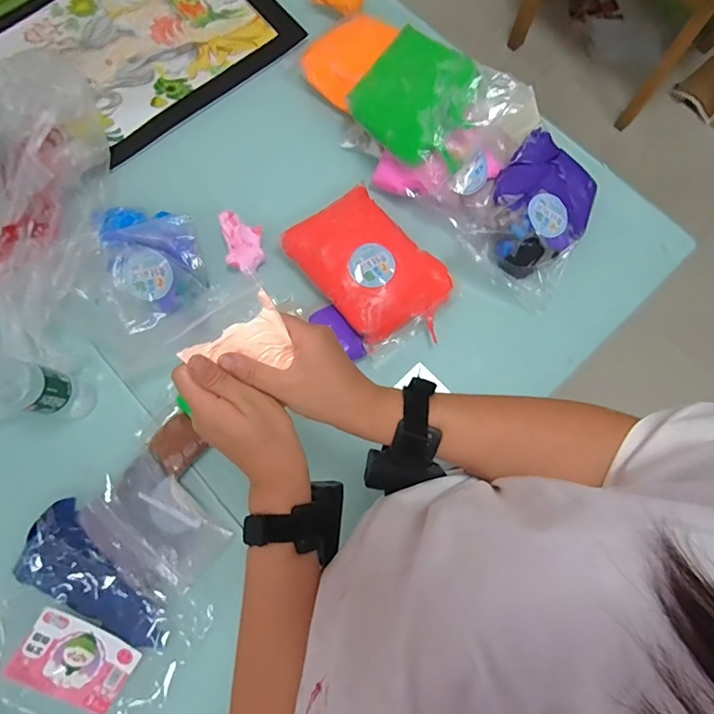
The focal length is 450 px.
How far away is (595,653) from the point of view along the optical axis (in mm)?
165

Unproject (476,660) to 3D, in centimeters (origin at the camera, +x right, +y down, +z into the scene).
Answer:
(5.1, 12.9, 18.8)

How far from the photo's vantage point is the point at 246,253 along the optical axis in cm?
72.4

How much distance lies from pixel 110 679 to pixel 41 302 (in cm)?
54.2

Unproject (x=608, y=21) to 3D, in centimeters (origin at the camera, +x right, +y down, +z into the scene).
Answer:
(94.9, -126.5, 169.3)

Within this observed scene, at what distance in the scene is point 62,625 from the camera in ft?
1.90

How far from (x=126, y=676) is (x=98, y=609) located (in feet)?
0.32

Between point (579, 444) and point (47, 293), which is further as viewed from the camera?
point (47, 293)

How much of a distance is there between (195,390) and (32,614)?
21.44 inches

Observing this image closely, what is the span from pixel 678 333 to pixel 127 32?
2.14m

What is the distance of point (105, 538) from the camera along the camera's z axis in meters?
0.63

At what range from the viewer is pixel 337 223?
700 millimetres

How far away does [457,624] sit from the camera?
0.674ft

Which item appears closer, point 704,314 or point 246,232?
point 246,232

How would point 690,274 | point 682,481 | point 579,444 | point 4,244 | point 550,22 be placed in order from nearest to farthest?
point 682,481, point 579,444, point 4,244, point 550,22, point 690,274

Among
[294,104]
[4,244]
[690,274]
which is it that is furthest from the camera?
[690,274]

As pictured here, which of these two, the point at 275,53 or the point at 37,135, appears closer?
the point at 37,135

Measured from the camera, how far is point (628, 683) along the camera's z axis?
0.507ft

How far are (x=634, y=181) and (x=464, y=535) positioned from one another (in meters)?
1.82

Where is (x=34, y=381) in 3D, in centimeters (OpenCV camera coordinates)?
(-42.3, 3.3, 58.9)

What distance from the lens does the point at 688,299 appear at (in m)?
1.81

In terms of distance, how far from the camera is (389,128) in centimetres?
69.0

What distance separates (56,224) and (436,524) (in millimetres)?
742
